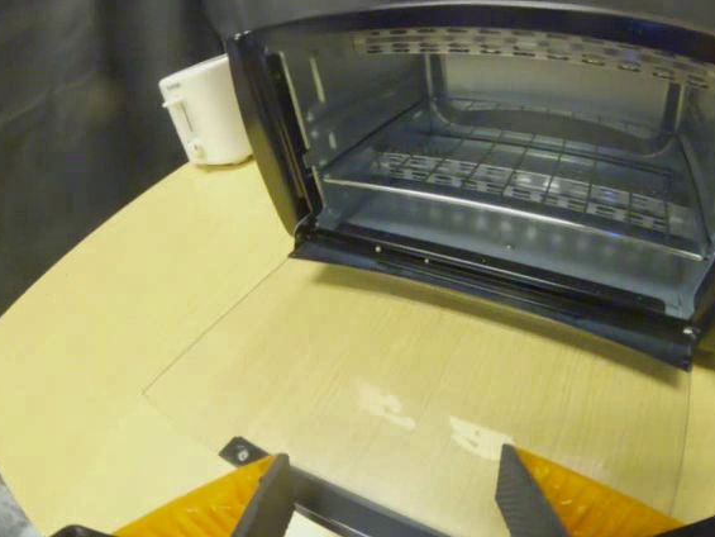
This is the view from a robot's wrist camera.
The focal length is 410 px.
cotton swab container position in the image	Not in frame
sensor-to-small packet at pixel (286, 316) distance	No small packet visible
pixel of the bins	Not in the image
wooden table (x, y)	(86, 334)
